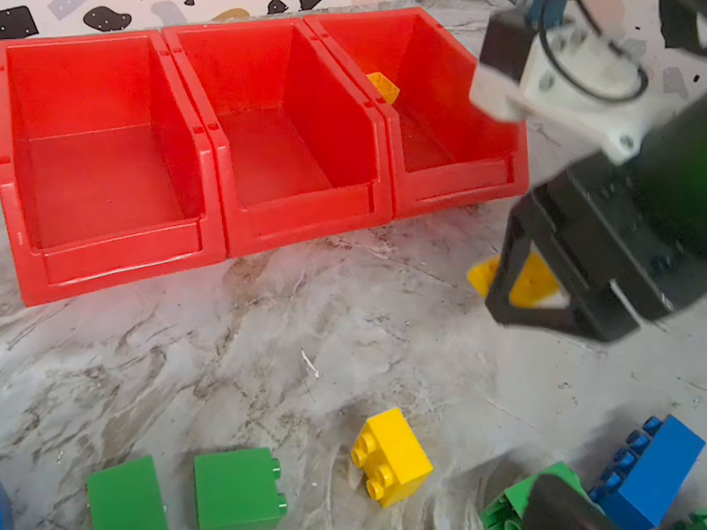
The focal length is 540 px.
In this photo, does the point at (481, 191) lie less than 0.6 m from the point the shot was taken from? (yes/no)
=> yes
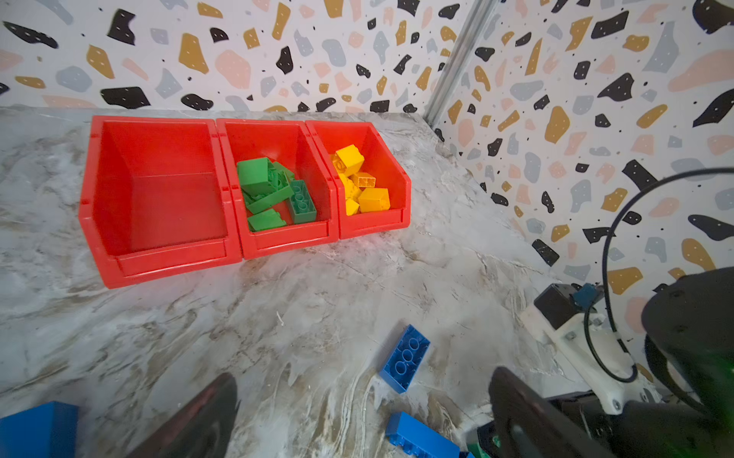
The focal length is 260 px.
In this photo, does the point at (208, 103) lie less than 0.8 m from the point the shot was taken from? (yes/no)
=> yes
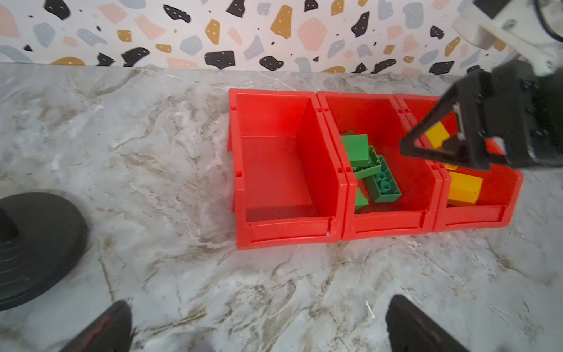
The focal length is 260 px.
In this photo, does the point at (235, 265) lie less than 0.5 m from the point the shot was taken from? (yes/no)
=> yes
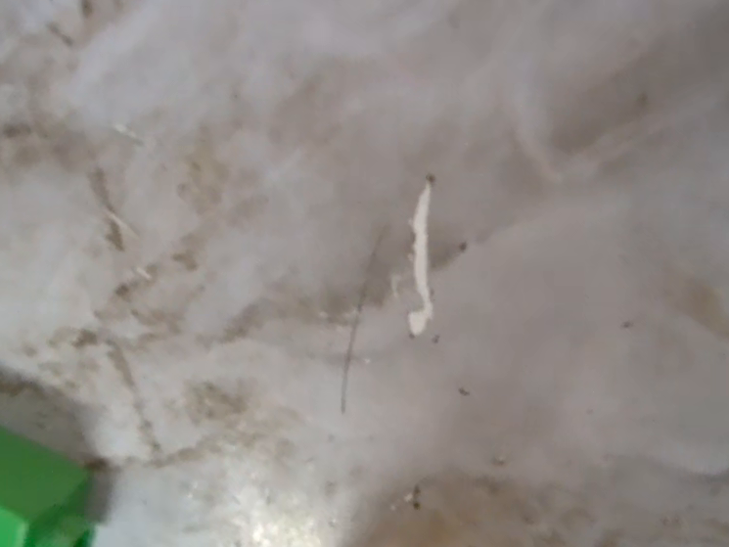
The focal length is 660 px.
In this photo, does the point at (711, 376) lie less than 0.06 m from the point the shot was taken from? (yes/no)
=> no
